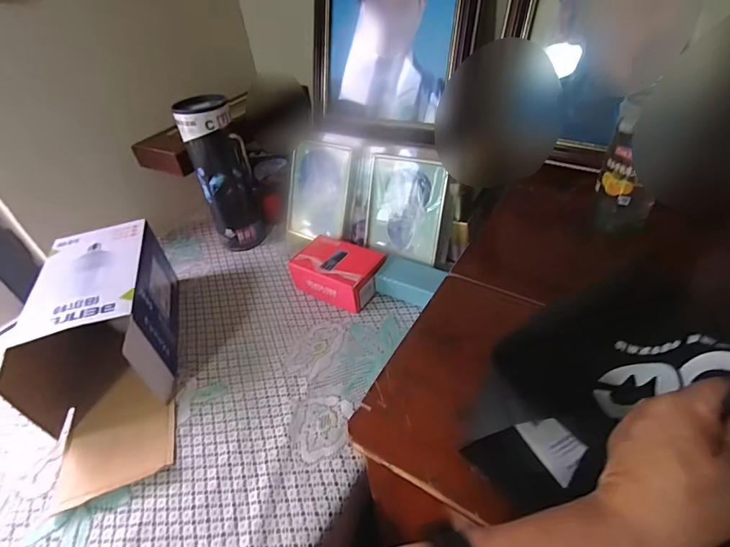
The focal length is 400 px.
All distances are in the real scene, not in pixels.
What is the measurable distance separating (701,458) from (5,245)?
1.086m

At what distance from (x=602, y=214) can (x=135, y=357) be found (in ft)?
1.994

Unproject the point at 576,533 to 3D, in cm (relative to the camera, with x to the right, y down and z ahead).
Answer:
(11.1, 13.7, 21.1)

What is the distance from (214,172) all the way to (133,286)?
0.275 m

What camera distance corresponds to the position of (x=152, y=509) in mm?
459

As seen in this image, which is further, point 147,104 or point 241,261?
point 147,104

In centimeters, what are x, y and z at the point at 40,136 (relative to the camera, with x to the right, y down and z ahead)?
(-59.9, -25.3, 74.3)

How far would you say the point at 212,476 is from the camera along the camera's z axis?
0.479m

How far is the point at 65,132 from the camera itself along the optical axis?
30.67 inches

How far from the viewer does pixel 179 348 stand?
63.9cm

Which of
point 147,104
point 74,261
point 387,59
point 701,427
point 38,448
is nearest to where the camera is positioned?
point 701,427

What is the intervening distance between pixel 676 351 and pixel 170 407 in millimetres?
580

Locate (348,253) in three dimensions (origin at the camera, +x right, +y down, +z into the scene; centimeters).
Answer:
(-2.9, -3.4, 68.5)

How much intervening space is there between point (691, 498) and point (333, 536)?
1.459 ft

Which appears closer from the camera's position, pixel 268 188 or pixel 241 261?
pixel 241 261

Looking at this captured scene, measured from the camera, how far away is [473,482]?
306mm

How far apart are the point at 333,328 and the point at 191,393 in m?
0.225

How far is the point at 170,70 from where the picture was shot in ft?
3.482

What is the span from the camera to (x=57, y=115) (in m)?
0.757

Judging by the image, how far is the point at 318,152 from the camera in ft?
2.441

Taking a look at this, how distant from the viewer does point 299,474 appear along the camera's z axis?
468 millimetres

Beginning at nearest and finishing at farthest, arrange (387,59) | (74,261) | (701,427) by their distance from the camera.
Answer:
1. (701,427)
2. (74,261)
3. (387,59)

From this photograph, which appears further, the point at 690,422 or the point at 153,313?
the point at 153,313
